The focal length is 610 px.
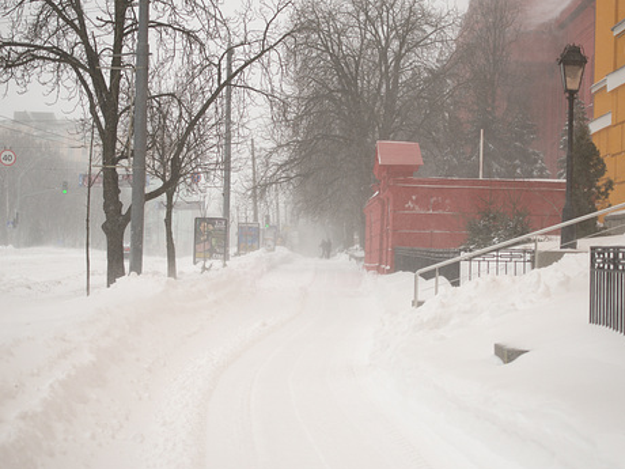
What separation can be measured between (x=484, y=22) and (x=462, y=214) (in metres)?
26.0

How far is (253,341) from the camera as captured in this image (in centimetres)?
1092

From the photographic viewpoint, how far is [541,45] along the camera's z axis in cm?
4636

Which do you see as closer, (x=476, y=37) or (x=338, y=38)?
(x=338, y=38)

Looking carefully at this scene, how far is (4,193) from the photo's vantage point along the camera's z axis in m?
62.9

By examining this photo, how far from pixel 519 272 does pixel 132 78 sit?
38.4 ft

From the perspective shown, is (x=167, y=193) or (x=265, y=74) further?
(x=167, y=193)

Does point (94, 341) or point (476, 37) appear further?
point (476, 37)

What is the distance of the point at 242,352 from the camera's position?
9907 mm

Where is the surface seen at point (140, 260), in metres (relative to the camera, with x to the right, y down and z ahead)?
(-3.82, 0.57, 13.98)

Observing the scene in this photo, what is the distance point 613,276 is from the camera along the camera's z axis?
661cm

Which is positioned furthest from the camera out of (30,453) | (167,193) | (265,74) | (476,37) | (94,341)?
(476,37)

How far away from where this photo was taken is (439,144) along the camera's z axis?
33377mm

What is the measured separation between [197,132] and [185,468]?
17.3 metres

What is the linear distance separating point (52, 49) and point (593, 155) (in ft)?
46.6

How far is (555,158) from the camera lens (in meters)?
44.9

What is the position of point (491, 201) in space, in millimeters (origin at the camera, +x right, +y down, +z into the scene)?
(6237, -1140, 21069)

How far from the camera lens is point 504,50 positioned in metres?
42.1

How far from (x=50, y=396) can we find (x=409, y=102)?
29727 mm

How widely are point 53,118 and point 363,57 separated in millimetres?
19862

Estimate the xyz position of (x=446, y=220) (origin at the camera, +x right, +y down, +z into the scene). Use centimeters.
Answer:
(501, -51, 2270)

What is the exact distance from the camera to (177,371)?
832 cm

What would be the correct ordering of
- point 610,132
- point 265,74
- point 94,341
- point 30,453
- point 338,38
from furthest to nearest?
point 338,38
point 265,74
point 610,132
point 94,341
point 30,453
